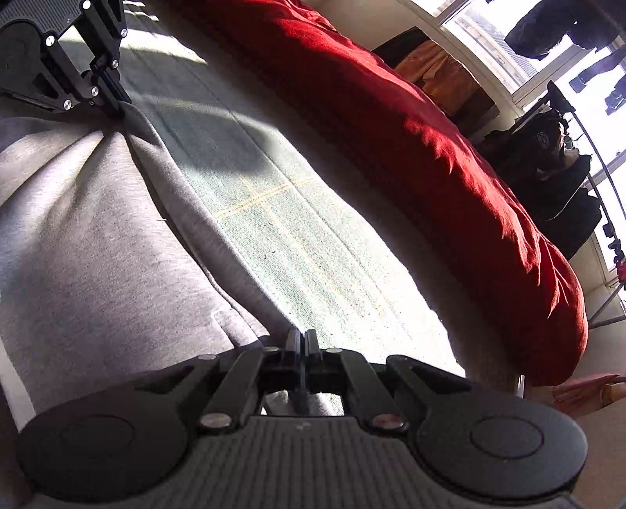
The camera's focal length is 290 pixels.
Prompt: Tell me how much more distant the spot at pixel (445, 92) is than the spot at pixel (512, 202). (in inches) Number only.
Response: 22.3

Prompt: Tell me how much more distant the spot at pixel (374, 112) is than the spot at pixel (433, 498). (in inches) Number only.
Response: 14.6

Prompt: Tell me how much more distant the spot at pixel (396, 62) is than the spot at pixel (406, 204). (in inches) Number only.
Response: 28.3

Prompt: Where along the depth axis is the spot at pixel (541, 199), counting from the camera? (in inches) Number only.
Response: 35.2

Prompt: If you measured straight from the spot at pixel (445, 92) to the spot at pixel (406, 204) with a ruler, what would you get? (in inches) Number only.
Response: 43.8

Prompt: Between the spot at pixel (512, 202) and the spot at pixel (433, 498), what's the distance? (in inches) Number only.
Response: 27.0

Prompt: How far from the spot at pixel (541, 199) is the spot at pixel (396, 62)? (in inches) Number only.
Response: 38.0

